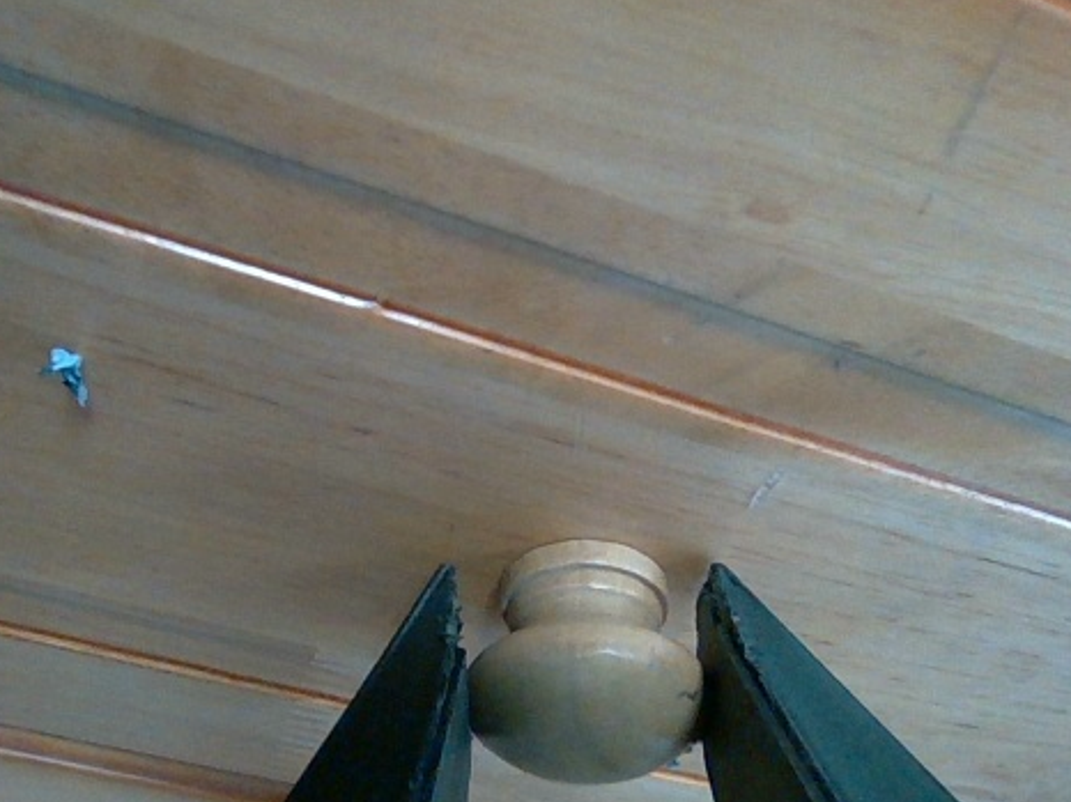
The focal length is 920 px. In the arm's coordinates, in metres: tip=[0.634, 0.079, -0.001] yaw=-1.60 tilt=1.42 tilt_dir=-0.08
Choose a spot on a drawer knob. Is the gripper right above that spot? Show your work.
Drawer knob: pixel (587, 688)
Going straight down, the gripper lands at: (556, 593)
Error right in the picture ≈ -0.001 m
Error up in the picture ≈ -0.015 m
Picture right, in the arm's axes = (cos(yaw), sin(yaw)) = (cos(-1.60), sin(-1.60)) = (-0.029, -1.000)
Picture up, in the arm's axes = (-sin(yaw), cos(yaw)) = (1.000, -0.029)
Move = error right · picture right + error up · picture up = -0.001 · (-0.029, -1.000) + (-0.015) · (1.000, -0.029) = (-0.015, 0.001) m
New position = tip + move = (0.634, 0.079) + (-0.015, 0.001) = (0.619, 0.080) m
Distance to move = √((-0.015)² + 0.001²) = 0.015 m
Lined up (within 0.02 m)? 0.015 < 0.02, so yes
